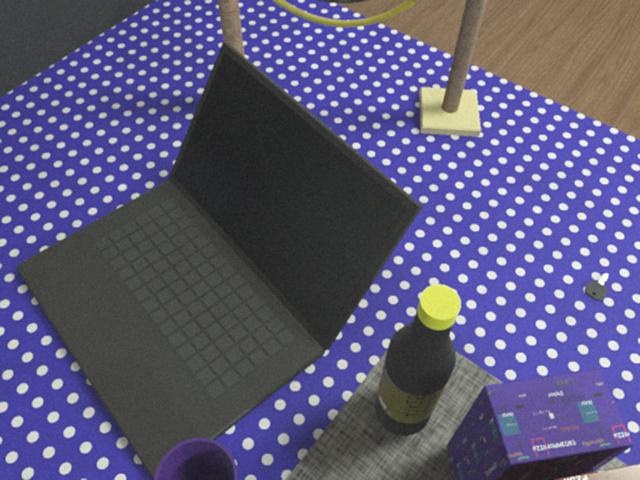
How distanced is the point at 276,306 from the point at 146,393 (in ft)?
0.558

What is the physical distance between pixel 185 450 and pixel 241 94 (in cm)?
39.8

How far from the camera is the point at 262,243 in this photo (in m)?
0.702

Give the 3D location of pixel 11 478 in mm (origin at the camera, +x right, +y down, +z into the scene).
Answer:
(-307, 237, 589)

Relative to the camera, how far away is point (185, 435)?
1.979 feet

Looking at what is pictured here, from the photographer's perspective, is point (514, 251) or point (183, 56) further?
point (183, 56)

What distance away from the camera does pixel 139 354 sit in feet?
2.144

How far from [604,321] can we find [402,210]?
1.006 ft

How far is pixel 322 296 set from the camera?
0.652m

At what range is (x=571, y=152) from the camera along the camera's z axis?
853mm

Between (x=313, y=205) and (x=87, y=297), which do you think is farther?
(x=87, y=297)

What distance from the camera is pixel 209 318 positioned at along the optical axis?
0.679 m

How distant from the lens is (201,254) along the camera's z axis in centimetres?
73.1

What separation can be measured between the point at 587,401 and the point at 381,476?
223mm

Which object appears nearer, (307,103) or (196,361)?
(196,361)

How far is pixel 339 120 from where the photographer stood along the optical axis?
2.908 ft

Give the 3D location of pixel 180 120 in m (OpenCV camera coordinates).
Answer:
(-0.208, -0.178, 0.883)

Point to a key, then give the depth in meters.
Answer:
(597, 288), 0.719 meters

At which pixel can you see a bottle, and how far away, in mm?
[418,364], 490 mm
